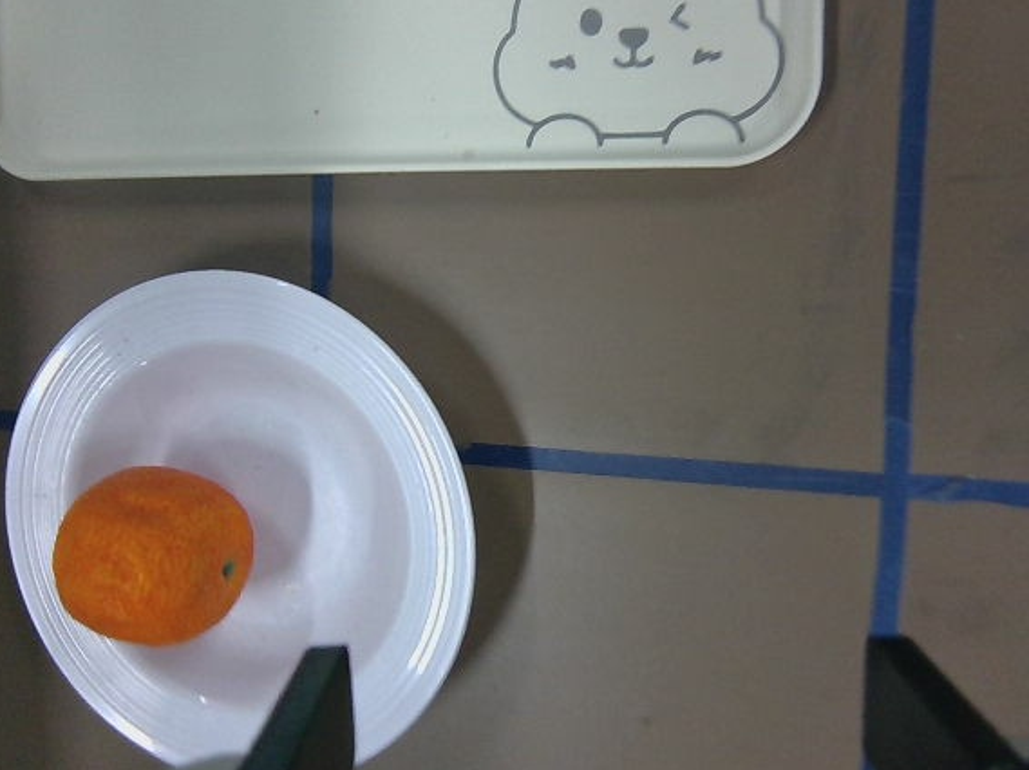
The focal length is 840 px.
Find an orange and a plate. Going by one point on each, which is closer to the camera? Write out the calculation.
Orange: at (152, 544), depth ≈ 33.3 cm
Plate: at (237, 378), depth ≈ 36.8 cm
Depths: 33.3 < 36.8
Closer: orange
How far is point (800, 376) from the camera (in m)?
0.33
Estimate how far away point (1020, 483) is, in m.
0.32
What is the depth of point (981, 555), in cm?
32.5
